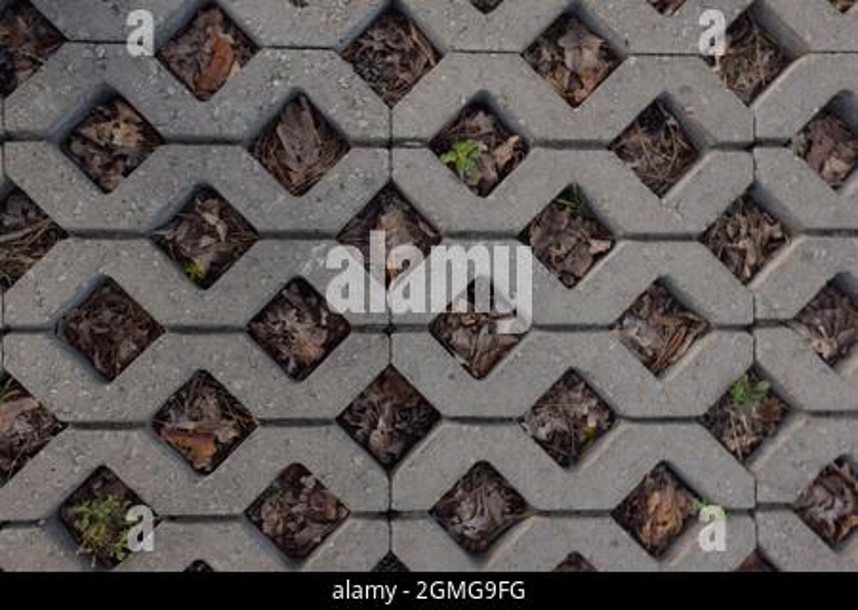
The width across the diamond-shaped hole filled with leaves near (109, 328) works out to 0.11m.
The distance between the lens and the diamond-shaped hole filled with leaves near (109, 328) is 1.53m.
